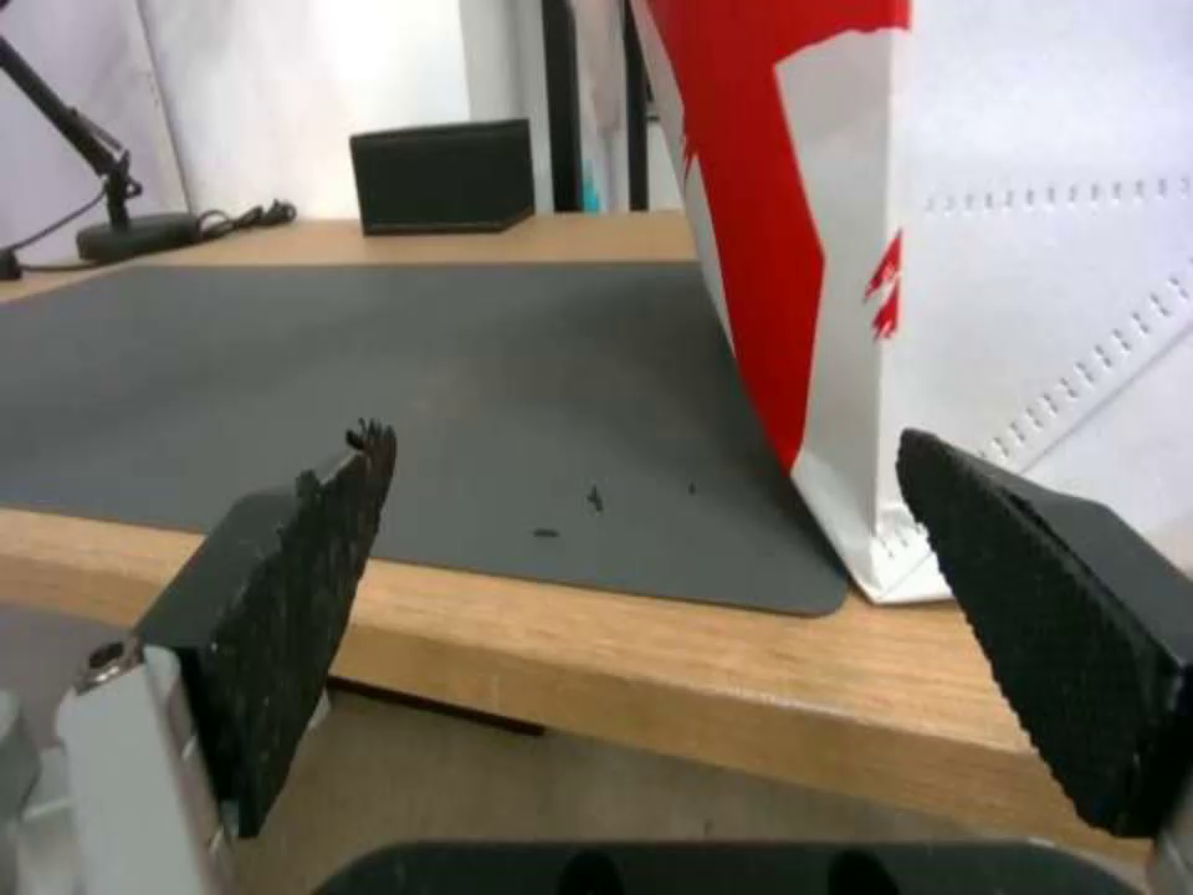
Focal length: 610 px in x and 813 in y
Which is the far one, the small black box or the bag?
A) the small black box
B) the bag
A)
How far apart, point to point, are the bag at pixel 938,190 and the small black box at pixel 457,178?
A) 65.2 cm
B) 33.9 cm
A)
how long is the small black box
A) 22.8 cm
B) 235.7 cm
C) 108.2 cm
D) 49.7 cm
A)
